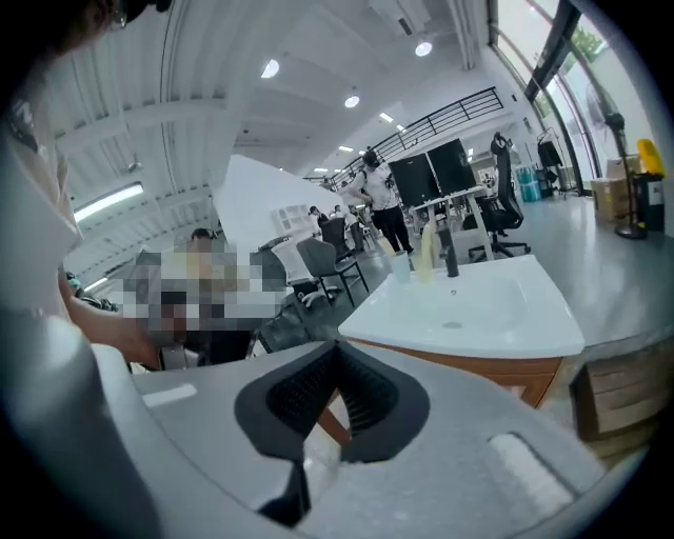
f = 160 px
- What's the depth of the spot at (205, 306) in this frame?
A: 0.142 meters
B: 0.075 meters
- A: 0.142 meters
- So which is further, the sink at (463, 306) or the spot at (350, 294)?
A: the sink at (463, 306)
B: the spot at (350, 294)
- B: the spot at (350, 294)
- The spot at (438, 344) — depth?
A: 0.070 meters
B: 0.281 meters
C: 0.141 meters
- B: 0.281 meters
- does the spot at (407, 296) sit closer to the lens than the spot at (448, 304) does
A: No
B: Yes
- A: No
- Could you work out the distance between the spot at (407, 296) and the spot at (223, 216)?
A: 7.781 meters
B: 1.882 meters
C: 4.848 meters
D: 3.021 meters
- D: 3.021 meters
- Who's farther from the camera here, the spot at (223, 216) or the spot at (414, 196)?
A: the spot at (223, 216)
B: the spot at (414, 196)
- A: the spot at (223, 216)
